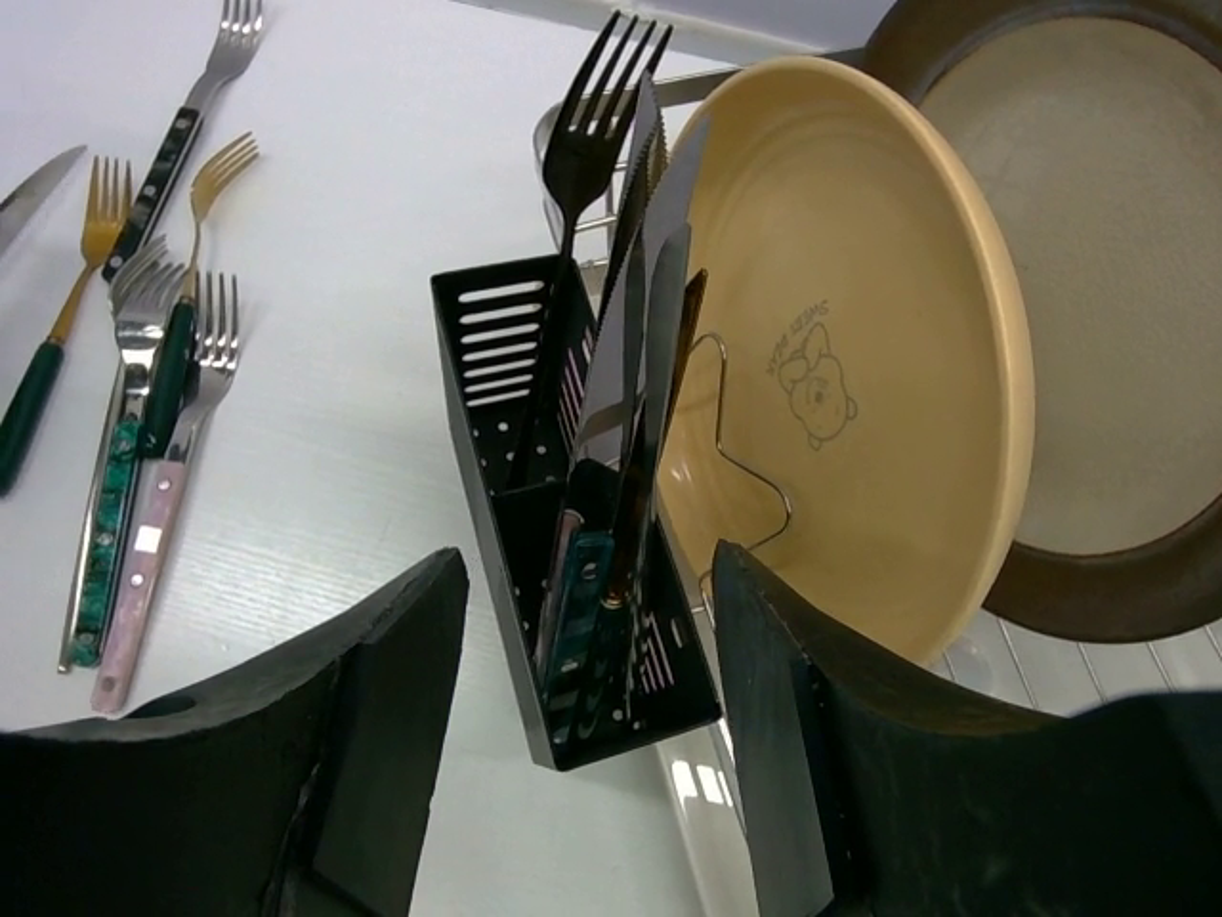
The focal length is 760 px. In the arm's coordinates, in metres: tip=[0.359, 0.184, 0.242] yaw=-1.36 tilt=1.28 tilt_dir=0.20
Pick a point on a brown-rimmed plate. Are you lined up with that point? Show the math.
Brown-rimmed plate: pixel (1079, 109)
Spot straight below the gripper: (581, 651)
Gap right in the image ~ 0.146 m
Gap up in the image ~ 0.143 m
Image right, in the arm's axes = (cos(yaw), sin(yaw)) = (cos(-1.36), sin(-1.36)) = (0.209, -0.978)
Image up, in the arm's axes = (-sin(yaw), cos(yaw)) = (0.978, 0.209)
Move = gap right * image right + gap up * image up = 0.146 * (0.209, -0.978) + 0.143 * (0.978, 0.209) = (0.170, -0.113) m
Goal = tip + move = (0.359, 0.184) + (0.170, -0.113) = (0.529, 0.071) m
Distance to move = sqrt(0.170**2 + (-0.113)**2) = 0.204 m
Lined up (within 0.02 m)? 0.204 >= 0.02, so no
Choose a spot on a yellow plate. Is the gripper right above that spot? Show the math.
Yellow plate: pixel (863, 304)
Spot straight below the gripper: (581, 651)
Gap right in the image ~ 0.086 m
Gap up in the image ~ 0.094 m
Image right, in the arm's axes = (cos(yaw), sin(yaw)) = (cos(-1.36), sin(-1.36)) = (0.209, -0.978)
Image up, in the arm's axes = (-sin(yaw), cos(yaw)) = (0.978, 0.209)
Move = gap right * image right + gap up * image up = 0.086 * (0.209, -0.978) + 0.094 * (0.978, 0.209) = (0.110, -0.064) m
Goal = tip + move = (0.359, 0.184) + (0.110, -0.064) = (0.469, 0.120) m
Distance to move = sqrt(0.110**2 + (-0.064)**2) = 0.127 m
Lined up (within 0.02 m)? 0.127 >= 0.02, so no
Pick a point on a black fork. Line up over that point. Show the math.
Black fork: pixel (592, 119)
Spot straight below the gripper: (581, 651)
Gap right in the image ~ 0.001 m
Gap up in the image ~ 0.142 m
Image right, in the arm's axes = (cos(yaw), sin(yaw)) = (cos(-1.36), sin(-1.36)) = (0.209, -0.978)
Image up, in the arm's axes = (-sin(yaw), cos(yaw)) = (0.978, 0.209)
Move = gap right * image right + gap up * image up = 0.001 * (0.209, -0.978) + 0.142 * (0.978, 0.209) = (0.139, 0.029) m
Goal = tip + move = (0.359, 0.184) + (0.139, 0.029) = (0.498, 0.213) m
Distance to move = sqrt(0.139**2 + 0.029**2) = 0.142 m
Lined up before moving (within 0.02 m)? 0.142 >= 0.02, so no
